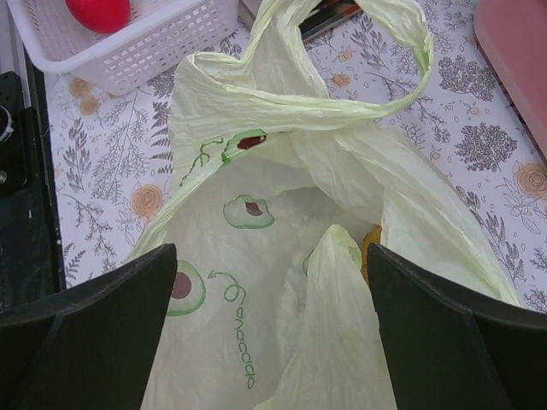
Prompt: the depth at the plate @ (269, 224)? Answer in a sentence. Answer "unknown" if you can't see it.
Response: unknown

Prompt: Along the viewing direction, how far away is pixel (454, 394)? Tell me briefly.
Response: Roughly 3.0 inches.

